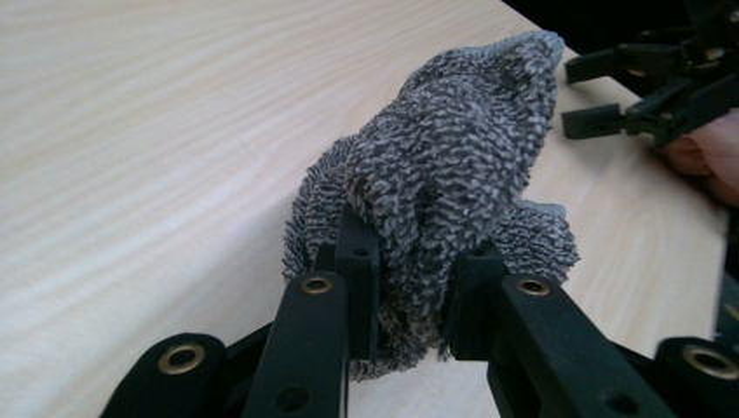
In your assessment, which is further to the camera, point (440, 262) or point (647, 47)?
point (647, 47)

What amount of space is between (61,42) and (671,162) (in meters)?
0.471

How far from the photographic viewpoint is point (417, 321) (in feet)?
0.290

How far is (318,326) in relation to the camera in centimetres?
6.2

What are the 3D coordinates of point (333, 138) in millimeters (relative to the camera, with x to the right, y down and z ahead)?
(-21, -44, 238)

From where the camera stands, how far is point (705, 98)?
258 millimetres

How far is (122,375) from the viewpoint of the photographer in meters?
0.139

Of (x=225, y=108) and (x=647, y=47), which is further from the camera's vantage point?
(x=647, y=47)

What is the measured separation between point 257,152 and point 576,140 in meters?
0.267

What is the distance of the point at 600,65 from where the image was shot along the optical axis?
13.62 inches

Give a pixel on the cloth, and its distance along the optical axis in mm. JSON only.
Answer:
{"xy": [454, 192], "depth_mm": 82}

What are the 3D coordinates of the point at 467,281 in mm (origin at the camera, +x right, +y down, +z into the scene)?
(21, 16, 80)

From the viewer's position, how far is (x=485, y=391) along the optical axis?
17.5 cm

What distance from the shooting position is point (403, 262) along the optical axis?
0.285ft

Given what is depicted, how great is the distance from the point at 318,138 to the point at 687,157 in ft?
1.047

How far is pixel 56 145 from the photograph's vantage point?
18.1 centimetres

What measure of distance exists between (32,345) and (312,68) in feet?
0.715

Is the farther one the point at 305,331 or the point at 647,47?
the point at 647,47
